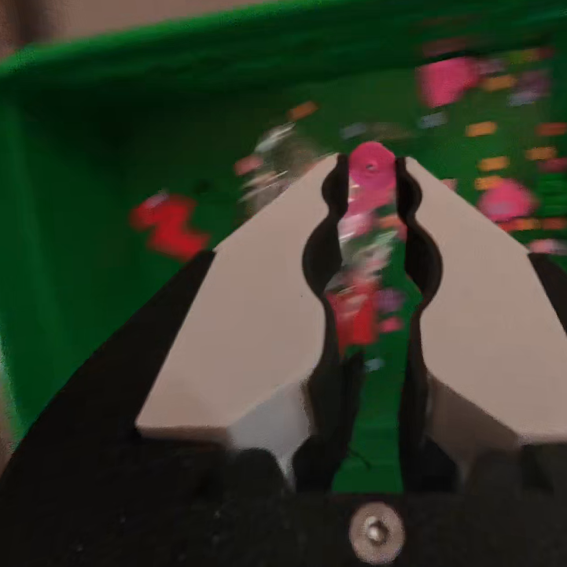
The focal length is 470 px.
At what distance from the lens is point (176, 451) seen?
0.069 m

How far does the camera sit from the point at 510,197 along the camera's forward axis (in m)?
0.244

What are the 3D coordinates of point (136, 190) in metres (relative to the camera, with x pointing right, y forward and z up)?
(-0.088, 0.308, 0.062)

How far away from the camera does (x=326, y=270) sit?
10.6cm

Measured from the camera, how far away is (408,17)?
6.70 inches

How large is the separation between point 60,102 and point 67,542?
0.247 meters

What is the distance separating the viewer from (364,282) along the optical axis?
28.2cm

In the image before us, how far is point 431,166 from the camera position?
0.254m

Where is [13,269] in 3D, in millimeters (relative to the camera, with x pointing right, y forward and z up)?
(-118, 241, 10)

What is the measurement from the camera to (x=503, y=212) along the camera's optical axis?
0.808 ft

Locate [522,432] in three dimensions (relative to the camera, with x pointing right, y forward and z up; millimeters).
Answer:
(33, 62, -20)

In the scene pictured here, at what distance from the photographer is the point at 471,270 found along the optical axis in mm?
86

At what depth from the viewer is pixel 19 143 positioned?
23.7 cm
